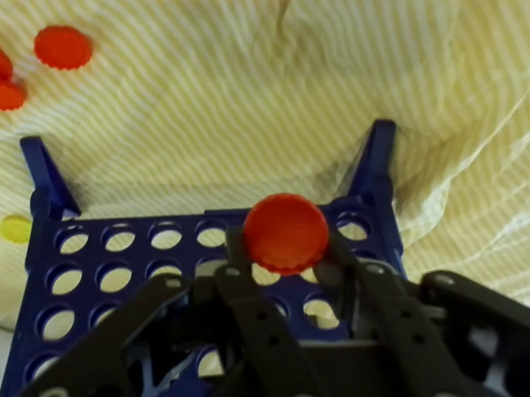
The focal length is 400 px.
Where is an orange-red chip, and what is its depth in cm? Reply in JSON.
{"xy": [286, 232], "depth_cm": 14.6}
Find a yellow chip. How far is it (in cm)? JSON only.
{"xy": [15, 229], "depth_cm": 36.9}
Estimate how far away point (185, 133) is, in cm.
29.8
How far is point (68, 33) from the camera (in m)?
0.232
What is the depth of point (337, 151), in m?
0.314
